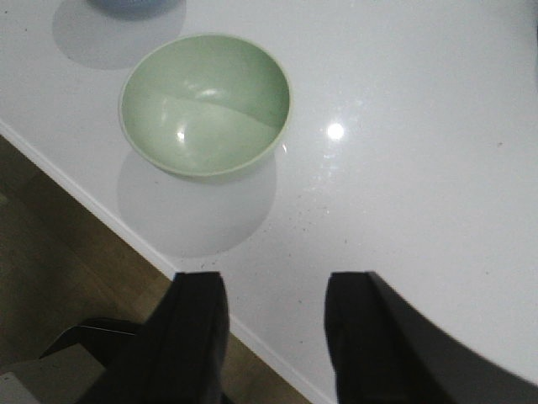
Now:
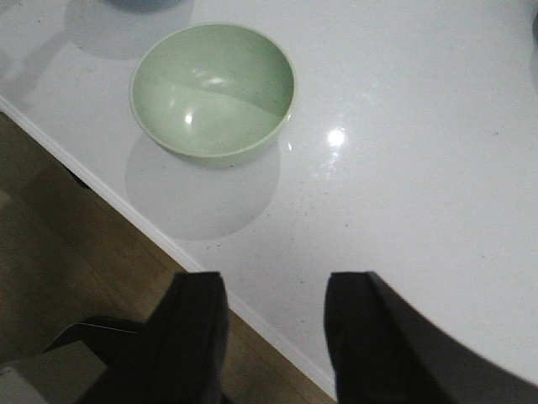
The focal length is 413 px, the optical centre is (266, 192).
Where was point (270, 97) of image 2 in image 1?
[265, 107]
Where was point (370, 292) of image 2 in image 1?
on the gripper
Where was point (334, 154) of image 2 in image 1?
[332, 164]
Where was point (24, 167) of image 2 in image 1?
[20, 168]
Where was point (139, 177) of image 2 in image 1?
[131, 192]
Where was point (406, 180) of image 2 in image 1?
[405, 192]
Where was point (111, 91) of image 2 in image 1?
[102, 102]
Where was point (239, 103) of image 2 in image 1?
[233, 114]
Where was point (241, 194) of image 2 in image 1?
[237, 209]
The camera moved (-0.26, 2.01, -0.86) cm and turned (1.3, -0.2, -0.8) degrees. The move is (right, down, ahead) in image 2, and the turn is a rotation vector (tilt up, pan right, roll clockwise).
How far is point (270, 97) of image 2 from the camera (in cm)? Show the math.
Same point in image 1: (265, 107)
Lens distortion: small
With the camera's turn undone = (265, 107) rotated by (-1.3, 0.2, 0.8) degrees = (268, 117)
Disparity in y = 117 - 97 = 20 px
Pixels from centre = 117 - 192 = -75 px
Depth = (focal length · move down - pixels from centre · move ahead) / disparity = (413 · 2.01 - (-75) · (-0.86)) / 20 = (830.13 - 64.5) / 20 = 765.63 / 20 = 38.3 cm
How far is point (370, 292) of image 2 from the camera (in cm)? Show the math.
Same point in image 1: it moves with the camera, so can't triangulate
Depth ≈ 9.9 cm
